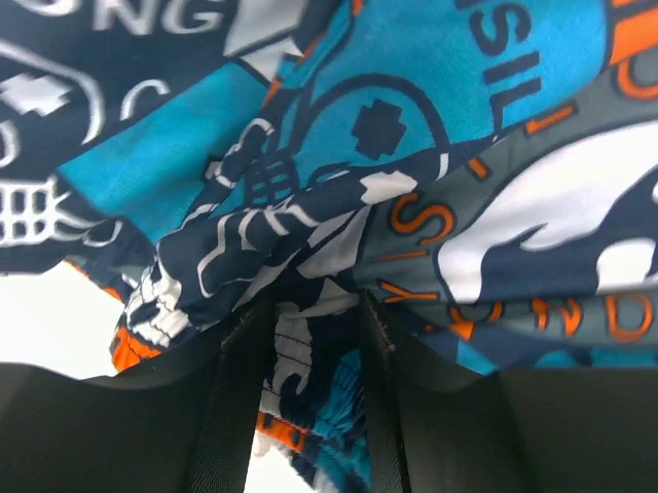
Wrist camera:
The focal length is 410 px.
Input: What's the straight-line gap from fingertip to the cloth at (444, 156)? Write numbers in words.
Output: Seven centimetres
